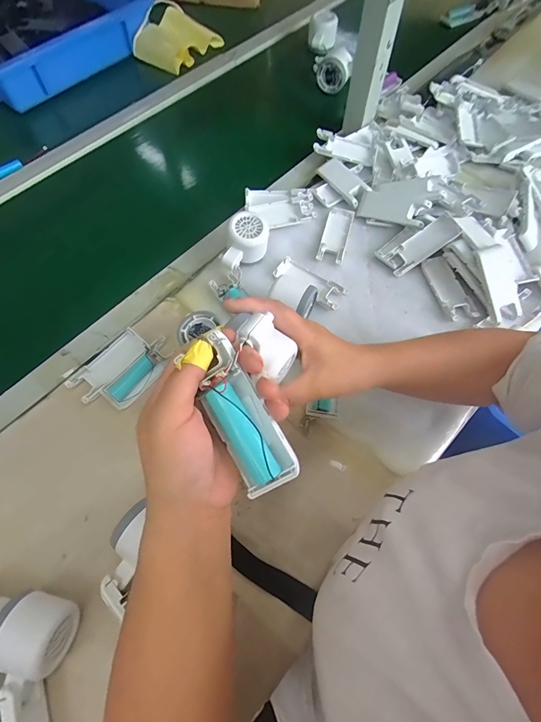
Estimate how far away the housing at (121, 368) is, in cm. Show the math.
Edge pixels: (84, 403), (164, 338)
True size ≈ 13.2 cm
Size in pixels = √((164 − 84)² + (403 − 338)²) = 103 px
Focal length ≈ 360 px
Depth = focal length × true size / size in pixels = 360 × 13.2 / 103 = 46.1 cm
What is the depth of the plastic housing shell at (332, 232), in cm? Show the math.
Edge pixels: (350, 210), (335, 264)
True size ≈ 8.5 cm
Size in pixels = √((350 − 335)² + (264 − 210)²) = 56 px
Depth = focal length × true size / size in pixels = 360 × 8.5 / 56 = 54.6 cm
